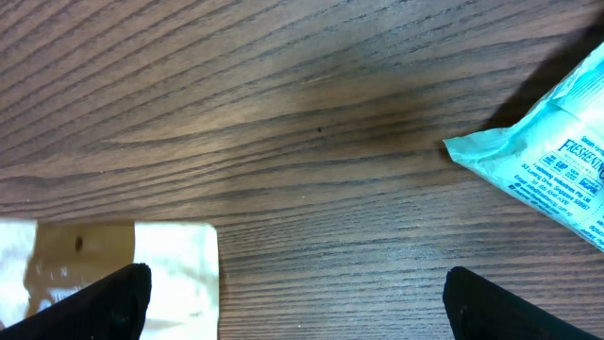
Query: How far does the hand need to go straight ahead to be even with the packet at <538, 157>?
Result: 13 millimetres.
Query: How far away from the fingertips is the beige PanTree pouch at <58, 258>?
1. 93 millimetres
2. 28 millimetres
3. 51 millimetres
4. 171 millimetres
Result: 4
Query: Give me the side offset to the packet at <538, 157>, measured from the fingertips.
1. right 72 millimetres
2. left 72 millimetres
Result: 1
Query: Estimate the vertical offset, in the gripper frame, from the end-effector axis to the packet at <538, 157>.
1. up 36 millimetres
2. down 36 millimetres
Result: 1
